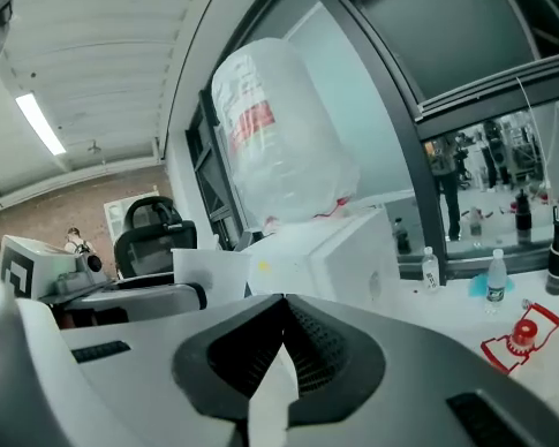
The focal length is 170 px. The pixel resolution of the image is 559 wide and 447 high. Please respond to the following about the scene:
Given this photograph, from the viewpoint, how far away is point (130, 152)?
262.9cm

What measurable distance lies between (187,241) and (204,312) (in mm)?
902

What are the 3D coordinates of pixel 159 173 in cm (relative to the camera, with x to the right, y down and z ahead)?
(-238.9, -96.7, 300.8)

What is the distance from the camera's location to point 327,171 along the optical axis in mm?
317

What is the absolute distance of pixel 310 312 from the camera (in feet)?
0.267

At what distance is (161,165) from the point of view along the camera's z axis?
3039 millimetres

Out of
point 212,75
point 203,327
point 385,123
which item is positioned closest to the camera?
point 203,327

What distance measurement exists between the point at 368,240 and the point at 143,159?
3.874 metres

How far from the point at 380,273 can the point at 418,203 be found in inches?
17.85

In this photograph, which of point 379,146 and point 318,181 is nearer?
point 318,181

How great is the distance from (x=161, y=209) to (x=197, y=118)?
2265mm

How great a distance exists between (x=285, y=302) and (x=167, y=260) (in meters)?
0.776

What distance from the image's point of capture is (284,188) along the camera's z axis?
0.336m

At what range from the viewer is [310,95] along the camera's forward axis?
31.0cm

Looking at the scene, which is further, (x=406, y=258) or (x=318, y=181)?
(x=406, y=258)

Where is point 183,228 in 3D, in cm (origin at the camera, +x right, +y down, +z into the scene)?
(-46.9, 2.9, 79.9)

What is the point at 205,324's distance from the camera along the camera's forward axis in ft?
0.219

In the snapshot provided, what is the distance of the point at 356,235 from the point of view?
0.920ft

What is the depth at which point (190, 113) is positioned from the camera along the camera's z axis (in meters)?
2.129

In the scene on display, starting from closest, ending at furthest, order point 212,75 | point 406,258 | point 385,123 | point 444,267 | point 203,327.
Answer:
point 203,327, point 444,267, point 385,123, point 406,258, point 212,75

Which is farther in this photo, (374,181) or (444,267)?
(374,181)

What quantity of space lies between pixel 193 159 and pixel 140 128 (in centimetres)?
113.2

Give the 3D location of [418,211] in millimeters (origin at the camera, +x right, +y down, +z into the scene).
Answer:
(556, -43, 577)
